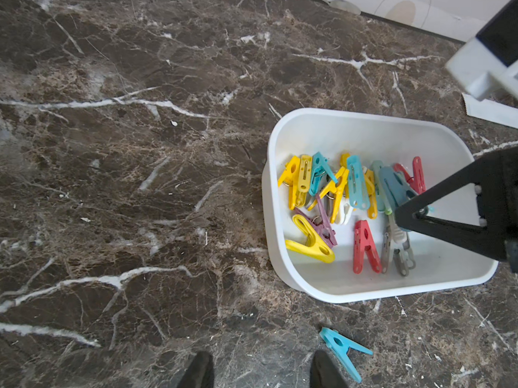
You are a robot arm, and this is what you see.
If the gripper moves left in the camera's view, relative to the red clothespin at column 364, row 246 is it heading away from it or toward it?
Away from it
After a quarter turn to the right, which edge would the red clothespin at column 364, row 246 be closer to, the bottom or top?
Bottom
